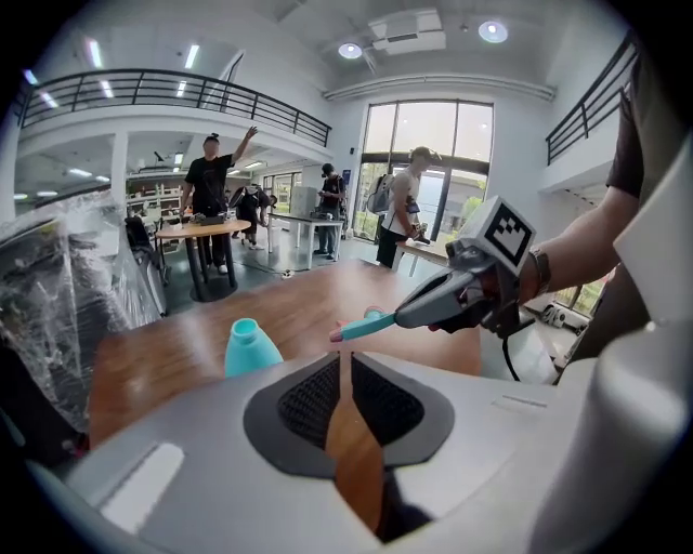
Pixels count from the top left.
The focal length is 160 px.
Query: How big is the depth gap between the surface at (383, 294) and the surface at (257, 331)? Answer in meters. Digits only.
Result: 0.389
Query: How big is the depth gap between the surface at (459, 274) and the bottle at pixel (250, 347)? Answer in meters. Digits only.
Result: 0.035
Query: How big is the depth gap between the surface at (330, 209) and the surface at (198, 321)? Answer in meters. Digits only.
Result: 2.538
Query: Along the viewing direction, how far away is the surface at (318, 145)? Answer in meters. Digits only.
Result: 4.033
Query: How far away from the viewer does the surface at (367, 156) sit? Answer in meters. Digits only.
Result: 4.246
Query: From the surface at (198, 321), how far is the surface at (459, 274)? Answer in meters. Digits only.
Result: 0.484
